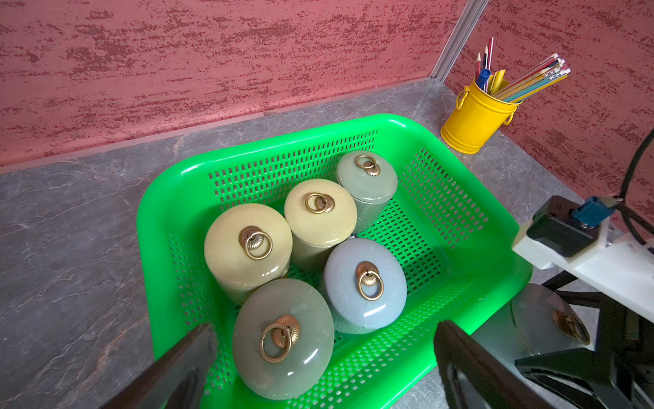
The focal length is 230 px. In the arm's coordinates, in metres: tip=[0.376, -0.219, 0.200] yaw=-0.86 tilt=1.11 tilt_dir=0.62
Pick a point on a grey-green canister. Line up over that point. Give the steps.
Grey-green canister: pixel (282, 339)
Going straight down, the gripper lands at: (303, 356)
Error right in the image ≈ -0.016 m
Error up in the image ≈ 0.009 m
Image right, in the arm's axes = (cos(yaw), sin(yaw)) = (cos(-0.86), sin(-0.86)) = (0.652, -0.758)
Image up, in the arm's axes = (-sin(yaw), cos(yaw)) = (0.758, 0.652)
Move = error right × image right + error up × image up = -0.016 × (0.652, -0.758) + 0.009 × (0.758, 0.652) = (-0.004, 0.018) m
New position = tip + move = (0.376, -0.219) + (-0.004, 0.018) = (0.372, -0.201) m
Distance to move = √((-0.004)² + 0.018²) = 0.018 m
Lined up before the move (within 0.02 m)? 0.018 < 0.02, so yes
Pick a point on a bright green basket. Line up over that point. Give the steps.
Bright green basket: pixel (269, 141)
Going straight down, the gripper lands at: (303, 356)
Error right in the image ≈ -0.052 m
Error up in the image ≈ 0.207 m
Image right, in the arm's axes = (cos(yaw), sin(yaw)) = (cos(-0.86), sin(-0.86)) = (0.652, -0.758)
Image up, in the arm's axes = (-sin(yaw), cos(yaw)) = (0.758, 0.652)
Move = error right × image right + error up × image up = -0.052 × (0.652, -0.758) + 0.207 × (0.758, 0.652) = (0.123, 0.174) m
New position = tip + move = (0.376, -0.219) + (0.123, 0.174) = (0.499, -0.045) m
Distance to move = √(0.123² + 0.174²) = 0.213 m
Lined up before the move (within 0.02 m)? 0.213 ≥ 0.02, so no
